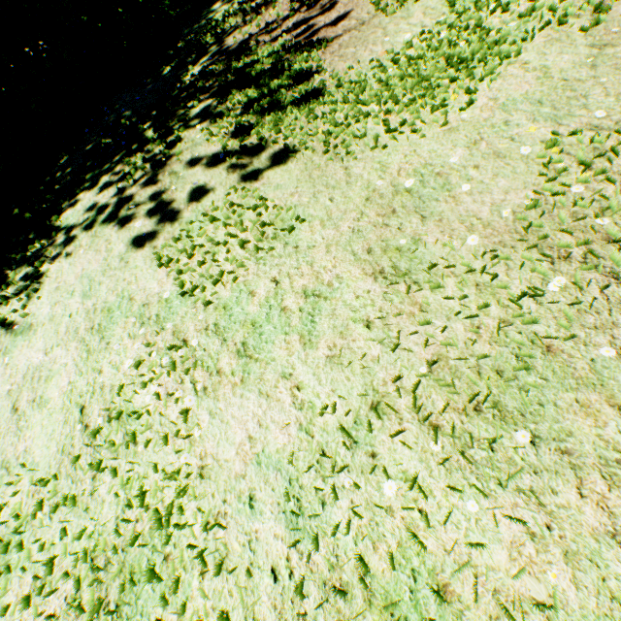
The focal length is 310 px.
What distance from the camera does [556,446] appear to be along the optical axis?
171 cm

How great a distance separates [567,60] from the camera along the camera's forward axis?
9.96ft

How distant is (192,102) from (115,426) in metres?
6.07

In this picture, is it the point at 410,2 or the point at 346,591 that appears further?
the point at 410,2

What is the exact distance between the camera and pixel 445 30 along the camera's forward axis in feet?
13.3

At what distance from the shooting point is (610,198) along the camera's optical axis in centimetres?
228

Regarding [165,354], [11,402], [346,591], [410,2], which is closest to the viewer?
[346,591]

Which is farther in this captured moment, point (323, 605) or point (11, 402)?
point (11, 402)

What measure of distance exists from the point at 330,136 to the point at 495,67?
1.88m

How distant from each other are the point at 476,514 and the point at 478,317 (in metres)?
1.23

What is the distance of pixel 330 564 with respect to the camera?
1.92m

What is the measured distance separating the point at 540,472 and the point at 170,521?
257 centimetres

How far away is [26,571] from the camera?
101 inches

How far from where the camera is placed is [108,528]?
2.56 m

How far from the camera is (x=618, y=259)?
2.03 m

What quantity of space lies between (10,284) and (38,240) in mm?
930

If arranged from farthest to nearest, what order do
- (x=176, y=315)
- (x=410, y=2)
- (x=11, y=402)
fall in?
(x=410, y=2), (x=11, y=402), (x=176, y=315)

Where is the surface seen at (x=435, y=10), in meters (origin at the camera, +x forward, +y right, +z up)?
(4.35, 1.75, 4.21)

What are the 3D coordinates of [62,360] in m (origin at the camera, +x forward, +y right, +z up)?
(3.75, -3.00, -0.60)

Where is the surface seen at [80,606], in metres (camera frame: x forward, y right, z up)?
(2.34, -1.74, -2.23)

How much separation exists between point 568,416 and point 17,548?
13.9 ft

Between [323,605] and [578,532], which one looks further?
[323,605]

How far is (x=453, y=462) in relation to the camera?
1878mm
